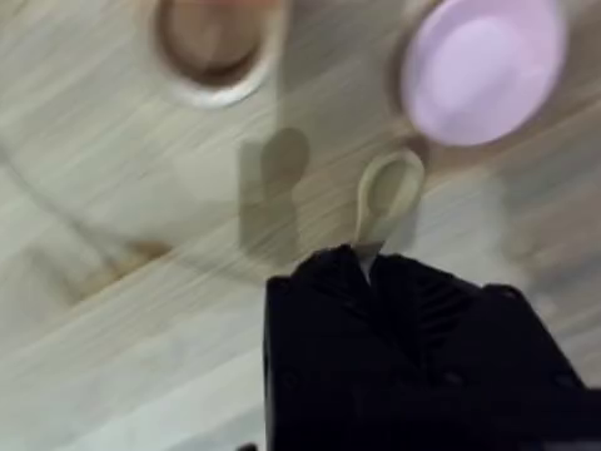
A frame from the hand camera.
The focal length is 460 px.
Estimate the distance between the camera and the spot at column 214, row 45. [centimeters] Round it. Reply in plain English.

The z-distance from the camera to the spot at column 214, row 45 is 22 cm.

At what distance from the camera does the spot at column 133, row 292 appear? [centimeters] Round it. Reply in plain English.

The distance from the camera to the spot at column 133, row 292 is 28 cm.

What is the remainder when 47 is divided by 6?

The remainder is 5.

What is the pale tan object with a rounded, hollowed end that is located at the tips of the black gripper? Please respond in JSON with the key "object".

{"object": "spoon"}

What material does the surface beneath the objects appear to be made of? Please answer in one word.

Wood

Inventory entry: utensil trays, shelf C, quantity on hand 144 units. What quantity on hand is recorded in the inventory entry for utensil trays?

144 units

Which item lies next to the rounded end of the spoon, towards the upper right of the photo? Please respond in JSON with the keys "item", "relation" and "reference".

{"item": "pink dish", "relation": "next to", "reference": "spoon"}

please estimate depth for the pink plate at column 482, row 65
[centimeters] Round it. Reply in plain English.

The distance from the camera to the pink plate at column 482, row 65 is 25 cm.

